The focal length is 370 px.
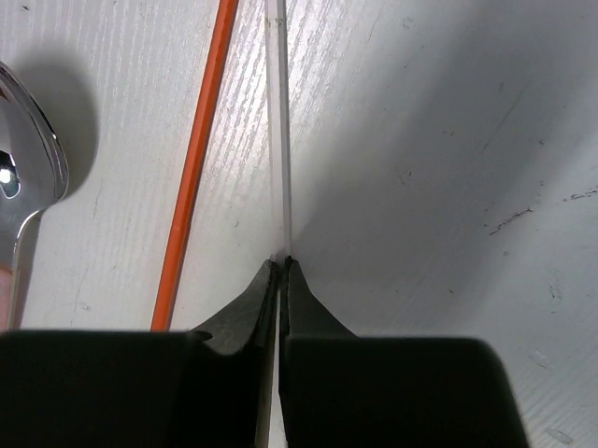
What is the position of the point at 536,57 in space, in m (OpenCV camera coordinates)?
(0.070, -0.051, 0.106)

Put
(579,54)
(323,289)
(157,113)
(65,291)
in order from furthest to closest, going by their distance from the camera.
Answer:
(65,291) > (323,289) > (157,113) > (579,54)

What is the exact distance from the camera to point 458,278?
0.459 ft

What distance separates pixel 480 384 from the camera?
1.23 inches

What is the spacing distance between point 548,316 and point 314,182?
0.106m

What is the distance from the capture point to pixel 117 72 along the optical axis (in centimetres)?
12.5

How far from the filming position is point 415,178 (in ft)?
0.414

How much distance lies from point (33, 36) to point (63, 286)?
0.348ft

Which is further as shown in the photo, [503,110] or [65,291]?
[65,291]

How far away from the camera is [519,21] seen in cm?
10.3

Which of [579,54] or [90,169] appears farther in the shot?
[90,169]

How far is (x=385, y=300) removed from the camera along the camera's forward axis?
5.86 inches

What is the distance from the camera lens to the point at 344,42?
0.112m

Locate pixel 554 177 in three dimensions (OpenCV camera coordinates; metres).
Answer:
(0.084, -0.017, 0.119)

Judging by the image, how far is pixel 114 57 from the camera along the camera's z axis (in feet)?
0.405

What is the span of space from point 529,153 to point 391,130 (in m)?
0.045

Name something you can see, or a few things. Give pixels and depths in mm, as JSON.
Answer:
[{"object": "pale chopstick", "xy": [278, 112], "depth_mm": 123}, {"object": "spoon", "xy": [23, 178], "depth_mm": 130}, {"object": "red chopstick", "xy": [197, 159], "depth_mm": 134}]

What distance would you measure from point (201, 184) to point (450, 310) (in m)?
0.110
